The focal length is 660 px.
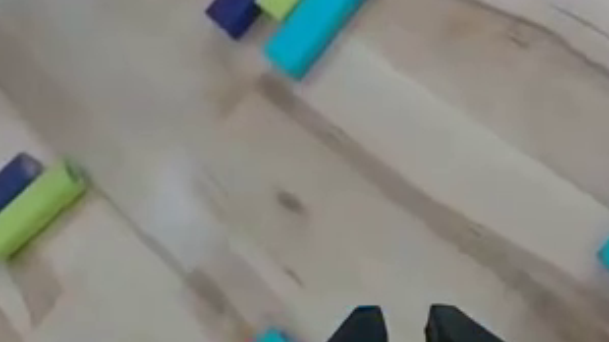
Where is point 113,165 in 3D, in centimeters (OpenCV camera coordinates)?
(-11.8, -0.2, 42.3)

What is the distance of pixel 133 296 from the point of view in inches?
15.19

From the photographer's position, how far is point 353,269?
1.088 ft

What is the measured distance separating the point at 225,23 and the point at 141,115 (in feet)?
0.261

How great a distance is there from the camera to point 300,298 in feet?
1.115

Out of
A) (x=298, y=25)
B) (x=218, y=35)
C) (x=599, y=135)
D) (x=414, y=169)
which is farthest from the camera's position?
(x=218, y=35)

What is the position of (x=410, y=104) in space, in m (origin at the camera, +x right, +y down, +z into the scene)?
(0.056, -0.034, 0.347)

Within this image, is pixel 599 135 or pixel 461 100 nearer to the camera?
pixel 599 135

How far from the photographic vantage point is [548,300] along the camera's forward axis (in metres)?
0.286

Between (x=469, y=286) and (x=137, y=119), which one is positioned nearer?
(x=469, y=286)

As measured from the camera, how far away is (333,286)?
334mm

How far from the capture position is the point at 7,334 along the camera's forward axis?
419mm

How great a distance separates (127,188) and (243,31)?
11.8 centimetres

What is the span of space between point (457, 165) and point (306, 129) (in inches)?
3.50

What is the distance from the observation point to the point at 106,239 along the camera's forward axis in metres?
0.408

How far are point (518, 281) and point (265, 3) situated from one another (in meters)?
0.211

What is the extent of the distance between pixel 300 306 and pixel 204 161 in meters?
0.108

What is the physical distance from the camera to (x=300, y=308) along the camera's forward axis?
33.8cm

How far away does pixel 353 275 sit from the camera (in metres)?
0.331

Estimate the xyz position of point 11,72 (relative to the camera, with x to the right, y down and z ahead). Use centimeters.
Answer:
(-20.7, -6.9, 49.3)

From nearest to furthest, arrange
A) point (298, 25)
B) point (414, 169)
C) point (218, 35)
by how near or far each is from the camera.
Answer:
point (414, 169) < point (298, 25) < point (218, 35)

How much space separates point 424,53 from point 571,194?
0.109 meters
